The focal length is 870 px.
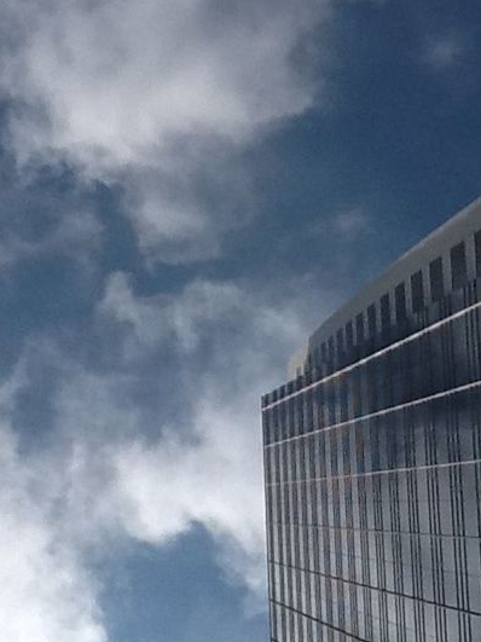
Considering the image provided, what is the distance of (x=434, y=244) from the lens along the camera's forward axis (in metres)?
48.8

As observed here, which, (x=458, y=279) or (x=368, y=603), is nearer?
(x=458, y=279)

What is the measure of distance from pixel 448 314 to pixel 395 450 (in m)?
10.1

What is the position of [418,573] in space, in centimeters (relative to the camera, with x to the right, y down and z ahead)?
(936, 1335, 4752)

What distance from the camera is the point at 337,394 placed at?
2468 inches

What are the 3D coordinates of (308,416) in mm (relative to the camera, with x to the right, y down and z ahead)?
(5338, 7535, 69929)

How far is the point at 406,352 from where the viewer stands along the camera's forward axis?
165 feet

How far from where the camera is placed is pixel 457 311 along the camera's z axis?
43957mm

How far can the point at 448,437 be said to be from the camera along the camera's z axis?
43.9 m

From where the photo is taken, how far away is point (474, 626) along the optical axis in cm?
4066

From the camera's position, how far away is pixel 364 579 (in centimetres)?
5641

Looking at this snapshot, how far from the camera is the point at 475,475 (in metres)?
40.8

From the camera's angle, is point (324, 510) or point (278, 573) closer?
point (324, 510)

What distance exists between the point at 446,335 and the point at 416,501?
9.41 m

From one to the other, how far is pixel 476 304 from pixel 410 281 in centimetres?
1004

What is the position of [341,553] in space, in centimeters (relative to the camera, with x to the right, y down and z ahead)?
(686, 1595, 6128)

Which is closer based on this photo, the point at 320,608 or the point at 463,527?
the point at 463,527

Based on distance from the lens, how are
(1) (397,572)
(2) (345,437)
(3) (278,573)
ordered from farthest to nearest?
(3) (278,573), (2) (345,437), (1) (397,572)

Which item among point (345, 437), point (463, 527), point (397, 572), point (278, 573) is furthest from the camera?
point (278, 573)

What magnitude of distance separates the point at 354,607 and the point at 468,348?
23.7 meters

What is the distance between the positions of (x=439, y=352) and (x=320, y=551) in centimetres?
2635

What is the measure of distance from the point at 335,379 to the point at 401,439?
13.4 meters

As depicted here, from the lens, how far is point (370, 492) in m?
55.4
